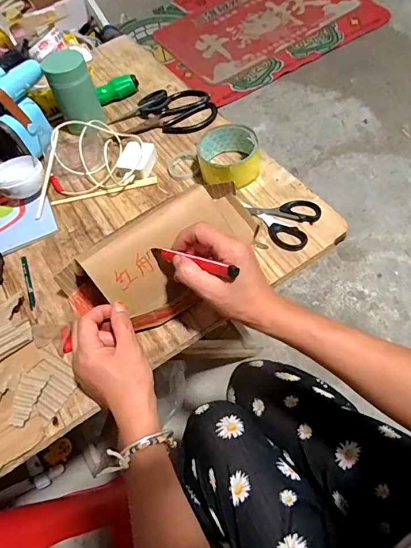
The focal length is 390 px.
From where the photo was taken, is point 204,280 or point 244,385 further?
point 244,385

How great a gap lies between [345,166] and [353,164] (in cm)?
3.0

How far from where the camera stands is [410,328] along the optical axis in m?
0.985

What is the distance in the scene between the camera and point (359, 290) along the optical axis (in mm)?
1060

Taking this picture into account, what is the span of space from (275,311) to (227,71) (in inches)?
62.77

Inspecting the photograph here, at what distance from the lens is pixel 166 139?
64.5 cm

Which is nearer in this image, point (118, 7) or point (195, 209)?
point (195, 209)

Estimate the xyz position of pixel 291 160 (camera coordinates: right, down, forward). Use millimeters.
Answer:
(294, -386, 1345)

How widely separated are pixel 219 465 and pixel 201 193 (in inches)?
12.75

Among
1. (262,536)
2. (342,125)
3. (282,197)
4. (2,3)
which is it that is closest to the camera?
(262,536)

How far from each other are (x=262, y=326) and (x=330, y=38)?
6.083 feet

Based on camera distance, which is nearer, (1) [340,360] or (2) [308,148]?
(1) [340,360]

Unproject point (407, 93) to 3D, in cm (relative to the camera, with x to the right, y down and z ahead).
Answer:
(78.0, -69.7, 152.1)

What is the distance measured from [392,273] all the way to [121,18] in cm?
189.4

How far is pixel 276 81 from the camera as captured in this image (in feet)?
5.352

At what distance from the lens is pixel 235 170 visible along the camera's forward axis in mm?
542

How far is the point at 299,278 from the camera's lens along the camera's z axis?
1.100 metres

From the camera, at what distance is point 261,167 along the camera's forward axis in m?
0.580

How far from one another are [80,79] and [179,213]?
1.136ft

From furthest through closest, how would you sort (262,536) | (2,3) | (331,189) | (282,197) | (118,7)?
1. (118,7)
2. (331,189)
3. (2,3)
4. (282,197)
5. (262,536)

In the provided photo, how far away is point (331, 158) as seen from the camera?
1.351 meters

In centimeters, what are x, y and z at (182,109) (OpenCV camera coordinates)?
(-4.0, -27.9, 66.7)

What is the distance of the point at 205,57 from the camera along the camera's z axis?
5.854 ft
